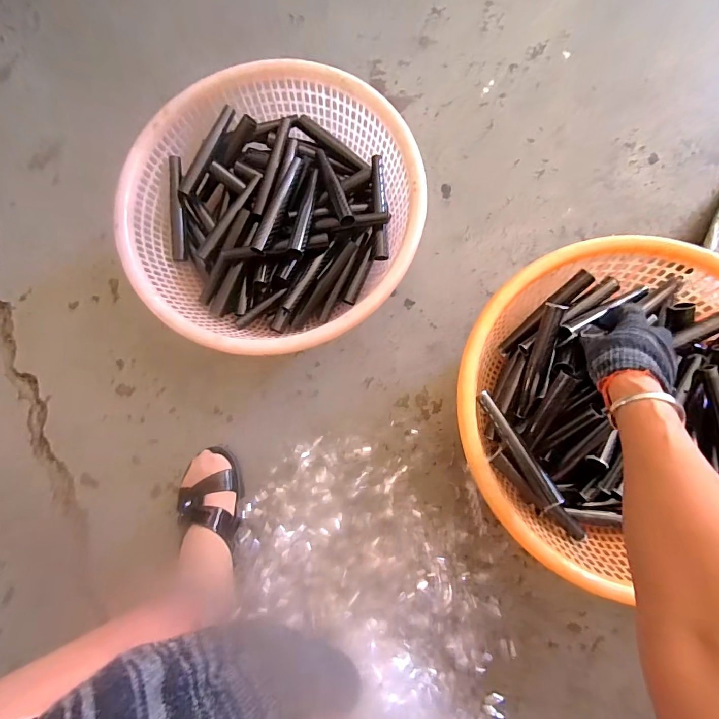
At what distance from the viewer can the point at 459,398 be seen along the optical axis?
1.528ft

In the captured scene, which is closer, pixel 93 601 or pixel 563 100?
pixel 93 601

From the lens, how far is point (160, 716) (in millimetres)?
112

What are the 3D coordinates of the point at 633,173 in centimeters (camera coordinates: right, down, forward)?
(43.0, -29.2, 62.6)

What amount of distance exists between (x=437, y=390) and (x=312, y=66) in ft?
1.588

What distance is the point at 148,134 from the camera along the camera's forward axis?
54.9 centimetres

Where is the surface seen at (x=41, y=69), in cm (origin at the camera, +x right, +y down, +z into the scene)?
(-57.6, -52.7, 72.4)

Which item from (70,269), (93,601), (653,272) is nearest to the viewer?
(653,272)

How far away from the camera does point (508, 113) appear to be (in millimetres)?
655

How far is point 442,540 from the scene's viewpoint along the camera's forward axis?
20.52 inches

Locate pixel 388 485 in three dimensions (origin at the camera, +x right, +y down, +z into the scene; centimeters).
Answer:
(4.0, 17.3, 54.8)

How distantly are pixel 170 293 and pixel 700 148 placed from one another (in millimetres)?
827

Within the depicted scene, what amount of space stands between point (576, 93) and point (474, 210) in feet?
0.862

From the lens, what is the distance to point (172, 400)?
62.3 centimetres

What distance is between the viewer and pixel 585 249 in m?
0.490

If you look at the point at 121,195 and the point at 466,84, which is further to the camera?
the point at 466,84

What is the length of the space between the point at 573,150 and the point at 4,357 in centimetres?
97.3

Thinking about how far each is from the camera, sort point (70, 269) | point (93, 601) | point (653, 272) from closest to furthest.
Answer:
point (653, 272)
point (93, 601)
point (70, 269)

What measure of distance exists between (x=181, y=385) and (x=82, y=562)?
28.9cm

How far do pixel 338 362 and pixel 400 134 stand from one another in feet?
1.057

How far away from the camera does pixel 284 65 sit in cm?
55.1

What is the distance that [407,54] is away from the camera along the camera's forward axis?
68.2 centimetres

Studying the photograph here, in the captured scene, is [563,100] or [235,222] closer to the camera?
[235,222]
